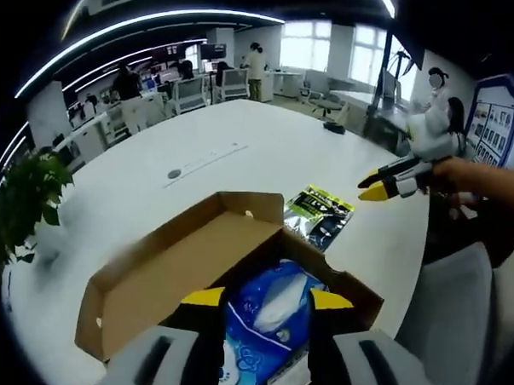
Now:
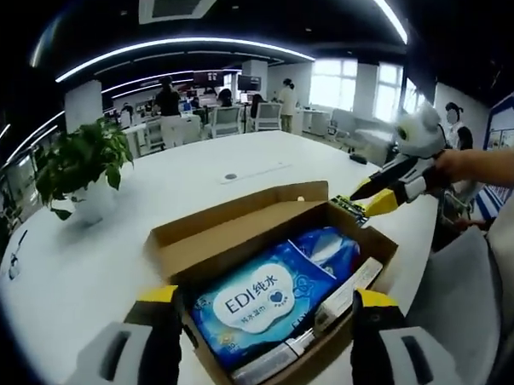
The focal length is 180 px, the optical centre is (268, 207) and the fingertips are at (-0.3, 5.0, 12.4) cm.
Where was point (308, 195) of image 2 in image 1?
[258, 211]
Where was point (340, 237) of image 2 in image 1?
[304, 274]
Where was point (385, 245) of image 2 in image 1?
[366, 296]
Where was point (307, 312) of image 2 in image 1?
out of view
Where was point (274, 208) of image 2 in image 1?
[218, 223]
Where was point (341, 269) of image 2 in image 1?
[299, 334]
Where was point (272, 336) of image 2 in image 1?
out of view
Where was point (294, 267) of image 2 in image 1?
[234, 335]
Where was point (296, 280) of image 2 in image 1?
[240, 350]
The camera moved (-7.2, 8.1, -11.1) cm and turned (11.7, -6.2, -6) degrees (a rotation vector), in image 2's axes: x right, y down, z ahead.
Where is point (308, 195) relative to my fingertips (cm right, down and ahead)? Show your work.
In image 1: (258, 211)
Lens distortion: small
Corrected for the turn = (258, 211) rotated by (-11.7, 6.2, 6) degrees = (275, 248)
Parallax in y = 248 − 195 = 53 px
Pixels from centre = 248 − 207 = 41 px
Depth = (focal length × move down − pixels from centre × move ahead) ÷ parallax = (180 × 8.1 − 41 × (-11.1)) ÷ 53 = (1458 − (-455.1)) ÷ 53 = 1913.1 ÷ 53 = 36.1 cm
Right of the camera ≈ 8.3 cm
Down from the camera ≈ -2.6 cm
From the fingertips = (right, down, depth) − fingertips = (8.3, -2.6, 36.1) − (-0.3, 5.0, 12.4) = (8.6, -7.6, 23.7) cm
Would the fingertips close on that exact spot? no
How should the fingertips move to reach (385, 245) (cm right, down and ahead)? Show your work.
In image 1: (366, 296)
Lens distortion: too large to triangulate
Depth by eye ≈ 23.5 cm
Right of the camera ≈ 18.4 cm
Down from the camera ≈ 5.9 cm
From the fingertips = (right, down, depth) − fingertips = (18.4, 5.9, 23.5) − (-0.3, 5.0, 12.4) = (18.7, 0.9, 11.1) cm
Would the fingertips close on that exact spot? no
